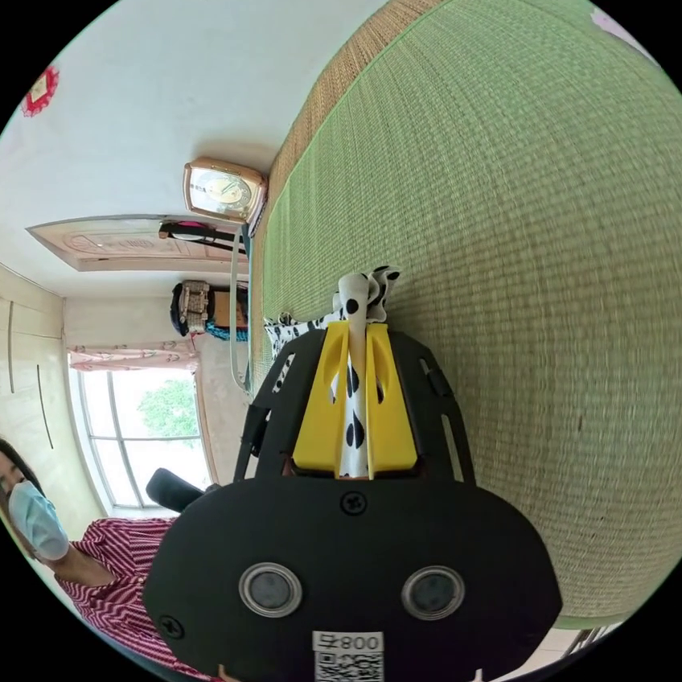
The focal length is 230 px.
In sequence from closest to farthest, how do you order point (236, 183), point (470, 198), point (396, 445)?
point (396, 445) < point (470, 198) < point (236, 183)

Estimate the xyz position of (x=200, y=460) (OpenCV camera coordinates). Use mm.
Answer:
(-2293, 1939, 3033)

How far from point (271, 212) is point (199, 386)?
3023 mm

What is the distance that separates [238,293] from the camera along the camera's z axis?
254.3 cm

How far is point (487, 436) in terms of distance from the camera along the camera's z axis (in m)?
0.147

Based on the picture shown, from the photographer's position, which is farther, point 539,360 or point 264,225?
point 264,225

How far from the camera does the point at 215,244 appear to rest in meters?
1.289

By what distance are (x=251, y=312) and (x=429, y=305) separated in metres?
1.077

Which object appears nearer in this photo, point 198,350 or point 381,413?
point 381,413

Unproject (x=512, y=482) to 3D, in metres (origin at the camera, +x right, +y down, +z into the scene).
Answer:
(0.127, 0.110, 0.122)

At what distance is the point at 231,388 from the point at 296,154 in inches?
127.90

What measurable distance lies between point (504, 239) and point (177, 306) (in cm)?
269.8

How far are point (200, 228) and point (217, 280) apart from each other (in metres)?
1.218

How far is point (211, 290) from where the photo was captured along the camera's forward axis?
2.417 m

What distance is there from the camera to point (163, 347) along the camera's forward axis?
2.599m

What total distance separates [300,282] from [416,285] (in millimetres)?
344

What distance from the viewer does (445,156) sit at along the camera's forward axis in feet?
0.525

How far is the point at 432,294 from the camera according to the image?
0.639 ft

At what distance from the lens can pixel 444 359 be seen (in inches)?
7.30

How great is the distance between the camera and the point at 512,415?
0.131 m

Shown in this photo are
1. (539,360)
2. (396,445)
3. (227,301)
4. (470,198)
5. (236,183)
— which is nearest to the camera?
(396,445)

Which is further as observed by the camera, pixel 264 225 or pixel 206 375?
pixel 206 375

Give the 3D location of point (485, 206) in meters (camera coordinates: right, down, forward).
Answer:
(0.114, -0.107, 0.138)
